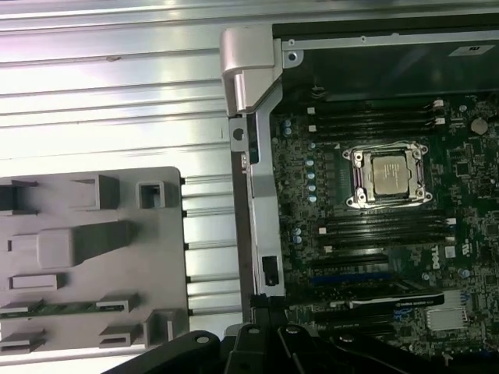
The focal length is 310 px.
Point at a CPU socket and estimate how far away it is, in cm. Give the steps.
Position in the image: (388, 179)
Endpoints: (353, 178), (423, 172)
Size in the image = sqrt((423 - 353)**2 + (178 - 172)**2) = 70 px
Real size ~ 8.2 cm
Depth = focal length * real size / size in the image = 310 * 8.2 / 70 = 36.3 cm
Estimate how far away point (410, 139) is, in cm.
36.1
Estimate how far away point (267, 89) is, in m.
0.21
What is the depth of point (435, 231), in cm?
35.6
